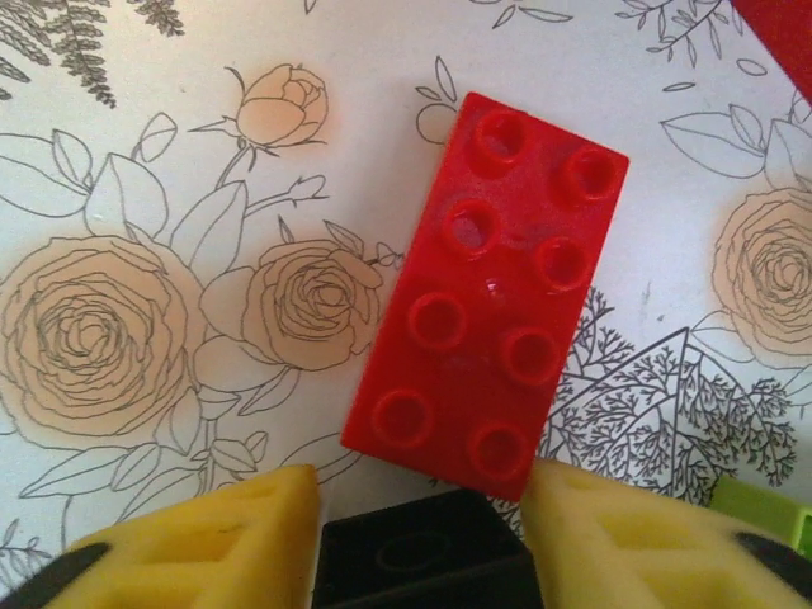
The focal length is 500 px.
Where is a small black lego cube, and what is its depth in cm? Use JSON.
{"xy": [419, 558], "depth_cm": 7.3}
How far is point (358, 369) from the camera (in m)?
0.10
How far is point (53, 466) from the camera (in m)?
0.09
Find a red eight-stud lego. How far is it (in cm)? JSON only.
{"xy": [501, 292], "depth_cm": 8.2}
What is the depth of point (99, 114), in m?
0.10
